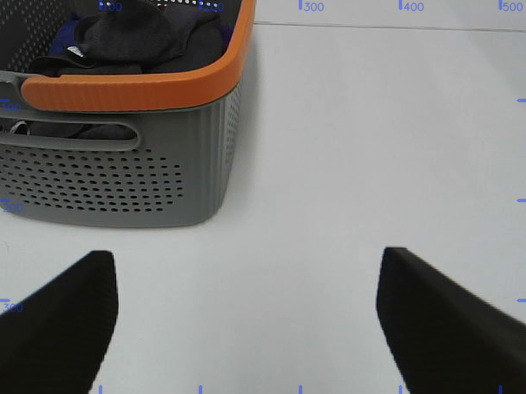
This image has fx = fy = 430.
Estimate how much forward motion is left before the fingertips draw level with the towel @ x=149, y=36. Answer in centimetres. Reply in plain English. About 36.4cm.
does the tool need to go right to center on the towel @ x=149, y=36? no
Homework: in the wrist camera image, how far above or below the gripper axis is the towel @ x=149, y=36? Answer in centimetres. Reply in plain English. Looks like 4.0cm up.
